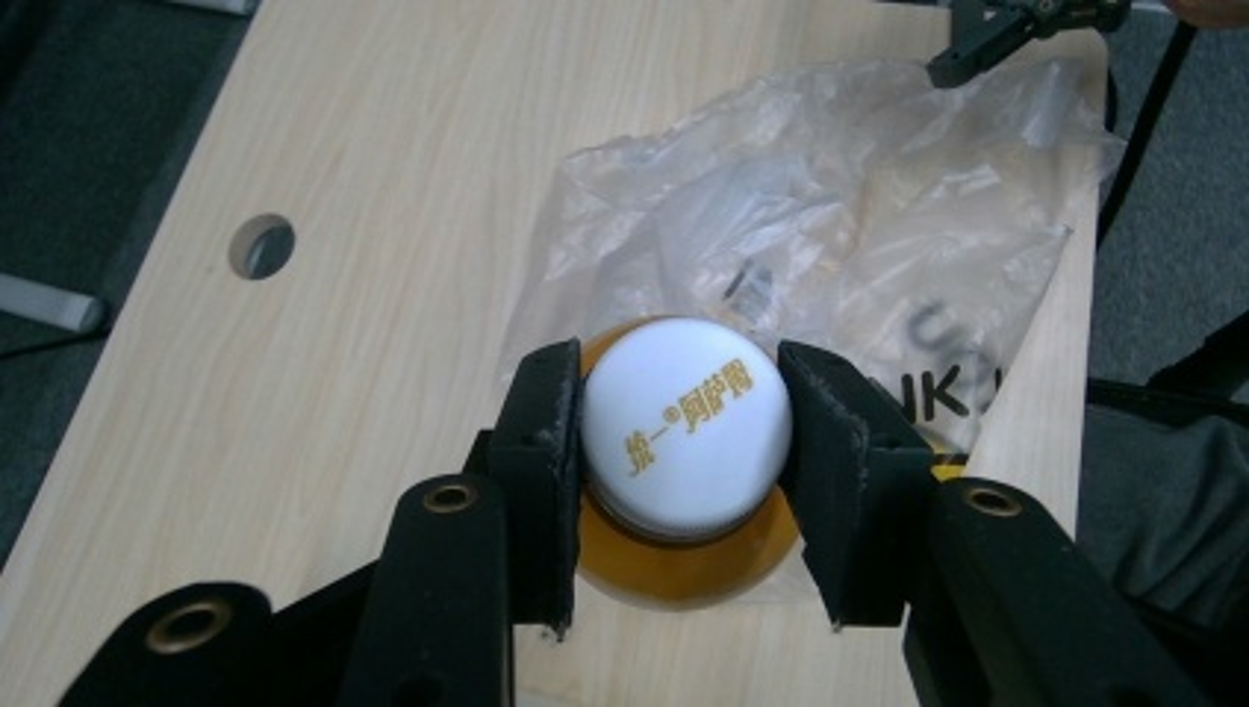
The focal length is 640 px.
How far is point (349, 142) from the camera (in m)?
0.450
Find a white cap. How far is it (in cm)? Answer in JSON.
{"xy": [687, 422], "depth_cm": 8.7}
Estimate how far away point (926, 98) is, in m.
0.368
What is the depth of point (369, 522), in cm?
37.5
